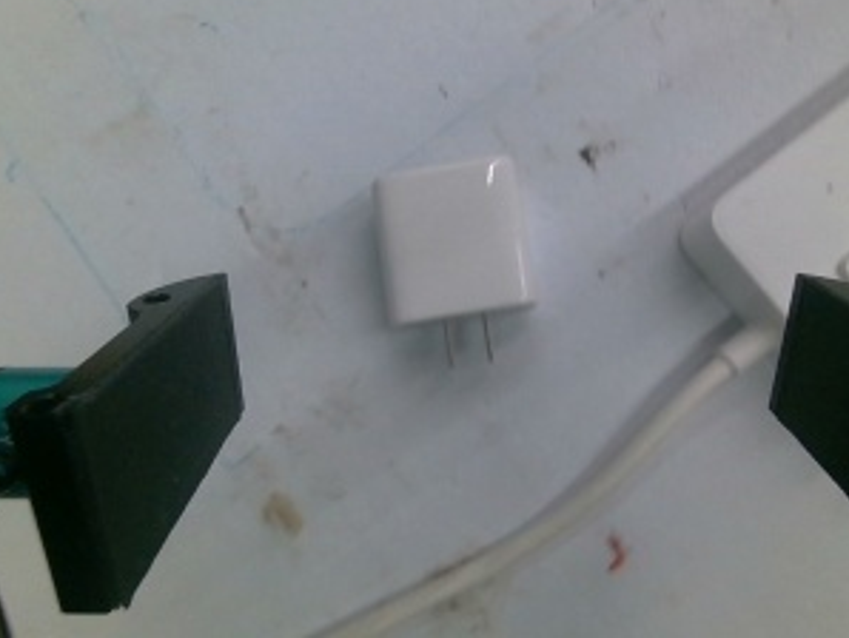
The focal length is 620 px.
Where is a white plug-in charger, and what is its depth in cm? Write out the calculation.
Location: (448, 206)
Opposite edges: (385, 272), (529, 252)
Size in pixels = √((529 − 385)² + (272 − 252)²) = 145 px
True size ≈ 4.5 cm
Depth = focal length × true size / size in pixels = 620 × 4.5 / 145 = 19.2 cm
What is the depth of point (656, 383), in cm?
21.0
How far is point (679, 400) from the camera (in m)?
0.198
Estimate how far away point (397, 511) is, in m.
0.210
